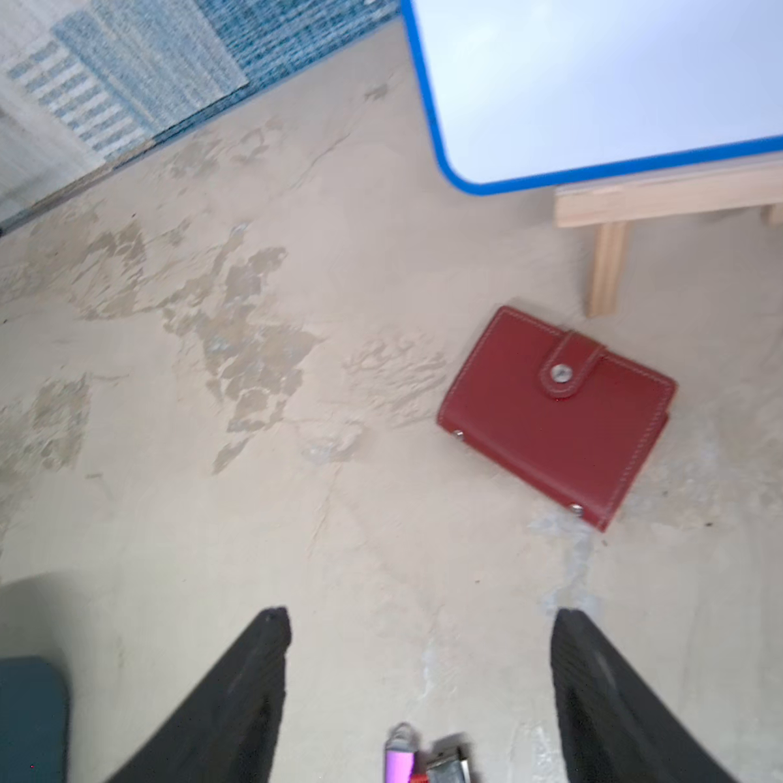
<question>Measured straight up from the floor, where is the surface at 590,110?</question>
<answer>108 mm</answer>
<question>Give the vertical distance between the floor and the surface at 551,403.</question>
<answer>18 mm</answer>
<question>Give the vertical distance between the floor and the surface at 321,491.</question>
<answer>0 mm</answer>
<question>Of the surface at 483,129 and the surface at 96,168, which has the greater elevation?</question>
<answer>the surface at 483,129</answer>
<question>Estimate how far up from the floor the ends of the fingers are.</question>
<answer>157 mm</answer>
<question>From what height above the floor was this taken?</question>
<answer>258 mm</answer>
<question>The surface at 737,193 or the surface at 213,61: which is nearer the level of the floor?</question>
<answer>the surface at 213,61</answer>
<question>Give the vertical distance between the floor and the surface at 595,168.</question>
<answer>87 mm</answer>
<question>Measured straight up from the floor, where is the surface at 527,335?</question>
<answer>16 mm</answer>
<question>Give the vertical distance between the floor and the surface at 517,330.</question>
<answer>17 mm</answer>
